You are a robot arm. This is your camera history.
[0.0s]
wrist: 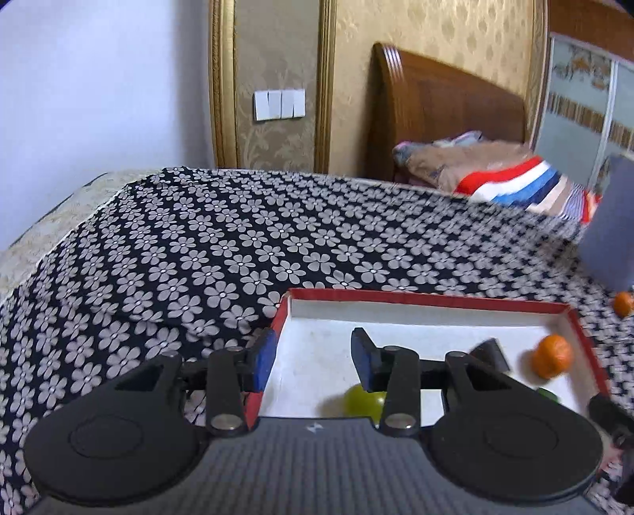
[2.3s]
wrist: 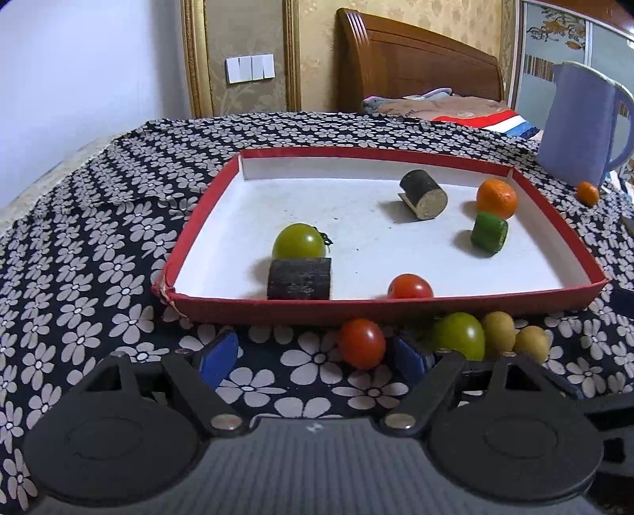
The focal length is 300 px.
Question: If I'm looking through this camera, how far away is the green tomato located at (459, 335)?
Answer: 134 millimeters.

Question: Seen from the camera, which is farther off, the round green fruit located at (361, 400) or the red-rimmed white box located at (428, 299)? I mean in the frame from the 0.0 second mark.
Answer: The red-rimmed white box.

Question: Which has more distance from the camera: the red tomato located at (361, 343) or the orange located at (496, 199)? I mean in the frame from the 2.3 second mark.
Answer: The orange.

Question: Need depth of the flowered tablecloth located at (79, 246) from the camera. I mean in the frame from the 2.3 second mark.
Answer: 239 millimeters.

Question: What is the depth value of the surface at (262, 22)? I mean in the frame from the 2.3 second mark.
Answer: 739 millimeters.

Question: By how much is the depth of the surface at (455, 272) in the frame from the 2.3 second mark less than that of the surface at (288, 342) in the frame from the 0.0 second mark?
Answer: 44 millimeters.

